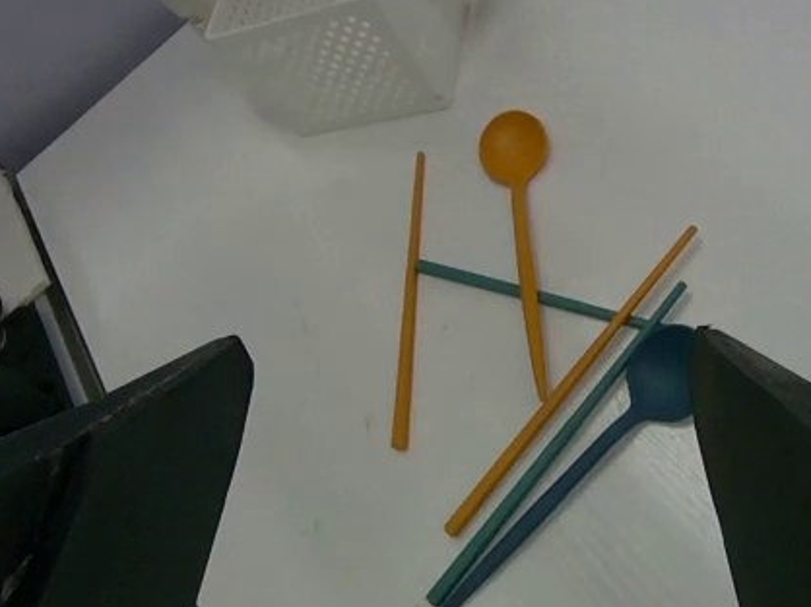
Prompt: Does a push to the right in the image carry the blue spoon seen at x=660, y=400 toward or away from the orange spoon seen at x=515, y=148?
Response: away from

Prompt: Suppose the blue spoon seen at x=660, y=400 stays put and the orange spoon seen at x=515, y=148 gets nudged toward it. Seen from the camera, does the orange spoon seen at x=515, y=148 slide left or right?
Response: right

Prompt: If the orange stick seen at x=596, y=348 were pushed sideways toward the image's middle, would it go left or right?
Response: left

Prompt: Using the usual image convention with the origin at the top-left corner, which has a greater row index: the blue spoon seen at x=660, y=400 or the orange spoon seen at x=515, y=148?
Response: the blue spoon

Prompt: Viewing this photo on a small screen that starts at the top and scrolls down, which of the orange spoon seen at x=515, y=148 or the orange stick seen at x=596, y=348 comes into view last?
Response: the orange stick

